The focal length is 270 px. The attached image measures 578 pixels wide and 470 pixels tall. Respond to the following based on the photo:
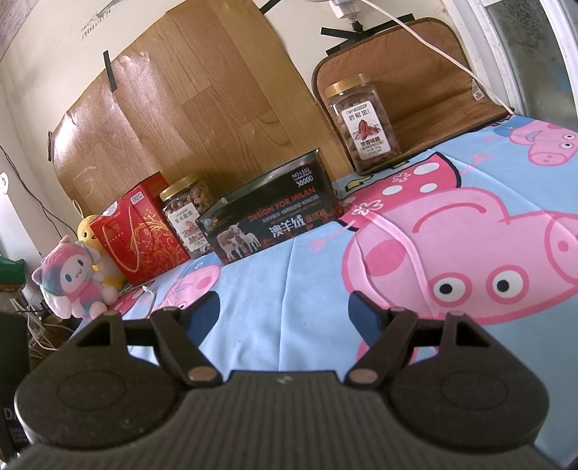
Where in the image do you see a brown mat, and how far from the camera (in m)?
[429,88], 0.456 m

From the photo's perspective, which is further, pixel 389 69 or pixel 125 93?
pixel 125 93

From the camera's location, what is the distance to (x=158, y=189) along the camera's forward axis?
51.8 cm

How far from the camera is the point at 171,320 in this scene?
84 millimetres

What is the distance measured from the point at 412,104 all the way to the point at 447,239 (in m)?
0.41

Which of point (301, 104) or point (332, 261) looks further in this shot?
point (301, 104)

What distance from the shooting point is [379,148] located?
0.43 metres

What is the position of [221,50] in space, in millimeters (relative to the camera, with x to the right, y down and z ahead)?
(-139, -385, 462)

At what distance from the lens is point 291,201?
13.54 inches

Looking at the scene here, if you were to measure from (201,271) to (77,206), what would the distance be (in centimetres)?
55.5

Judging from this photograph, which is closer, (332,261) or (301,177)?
(332,261)

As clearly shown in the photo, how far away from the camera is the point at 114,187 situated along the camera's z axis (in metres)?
0.62

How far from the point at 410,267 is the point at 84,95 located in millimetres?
813

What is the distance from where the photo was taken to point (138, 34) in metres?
0.44

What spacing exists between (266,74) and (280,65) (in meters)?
0.04

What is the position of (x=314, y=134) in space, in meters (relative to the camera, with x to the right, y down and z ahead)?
(0.054, -0.212, 0.544)

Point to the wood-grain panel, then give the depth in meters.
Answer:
[202,106], 0.521 meters

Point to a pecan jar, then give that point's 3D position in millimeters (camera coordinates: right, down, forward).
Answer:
[363,123], at (125, -188, 419)

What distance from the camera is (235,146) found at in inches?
22.14

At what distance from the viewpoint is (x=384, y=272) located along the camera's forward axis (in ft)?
0.70
